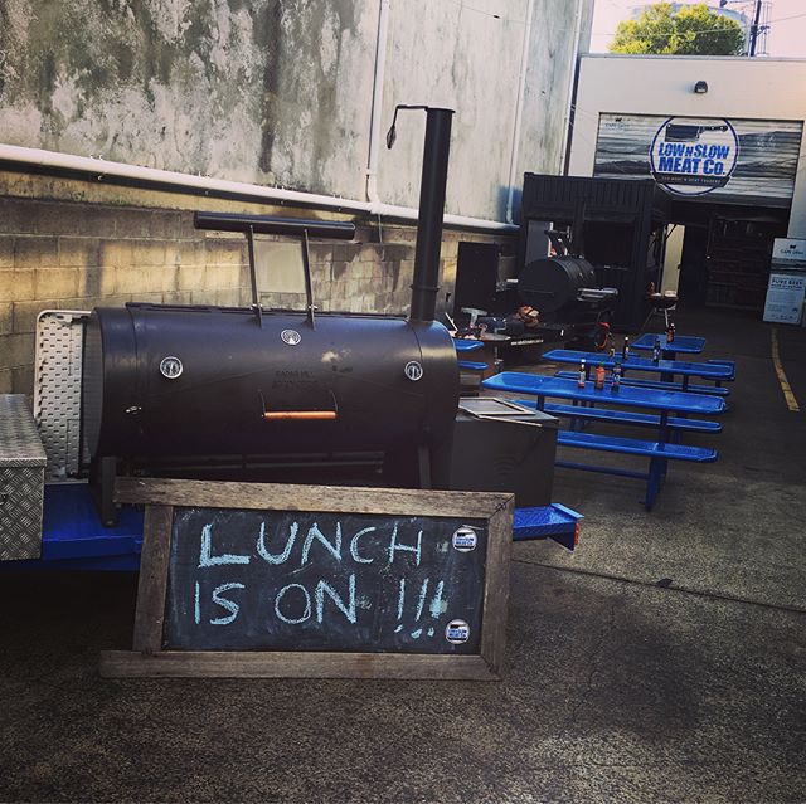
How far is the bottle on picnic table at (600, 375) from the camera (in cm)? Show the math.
Endpoints: (600, 364), (598, 390)
True size: about 21.8 cm
Apparent size = sqrt((600 - 598)^2 + (390 - 364)^2) = 26 px
Focal length: about 1050 px
Depth = focal length * true size / apparent size = 1050 * 21.8 / 26 = 880.4 cm
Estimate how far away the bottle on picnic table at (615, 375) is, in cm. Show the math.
Endpoints: (617, 362), (615, 392)
True size: about 24.8 cm
Apparent size = sqrt((617 - 615)^2 + (392 - 362)^2) = 30 px
Depth = focal length * true size / apparent size = 1050 * 24.8 / 30 = 868.0 cm
